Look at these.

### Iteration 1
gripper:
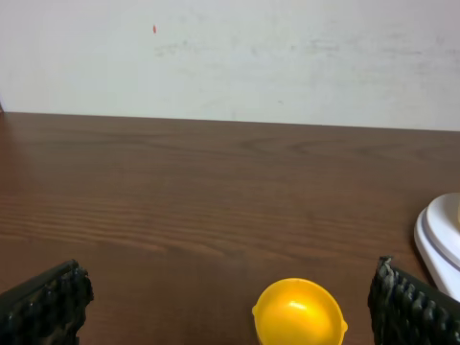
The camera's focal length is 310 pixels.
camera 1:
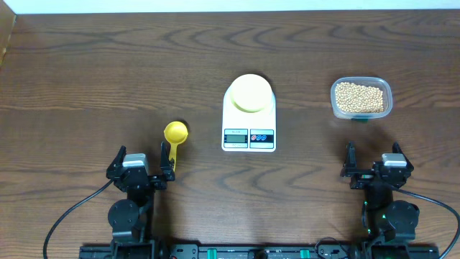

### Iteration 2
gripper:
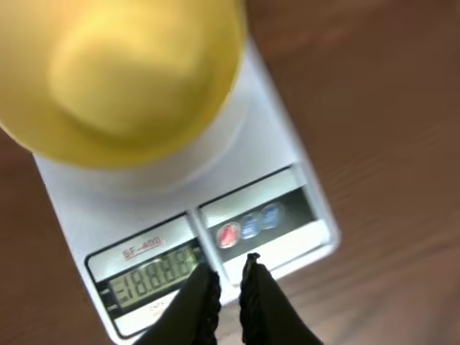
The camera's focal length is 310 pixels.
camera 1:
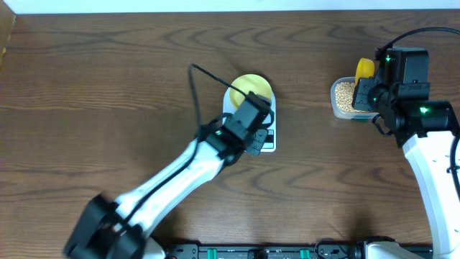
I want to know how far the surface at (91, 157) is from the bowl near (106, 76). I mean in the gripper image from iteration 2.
Approximately 0.055 metres
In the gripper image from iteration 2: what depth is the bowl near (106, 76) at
Approximately 0.173 metres
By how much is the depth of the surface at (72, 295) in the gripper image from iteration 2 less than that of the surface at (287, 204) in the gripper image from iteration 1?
0.178 metres
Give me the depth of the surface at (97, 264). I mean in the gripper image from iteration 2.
Approximately 0.185 metres
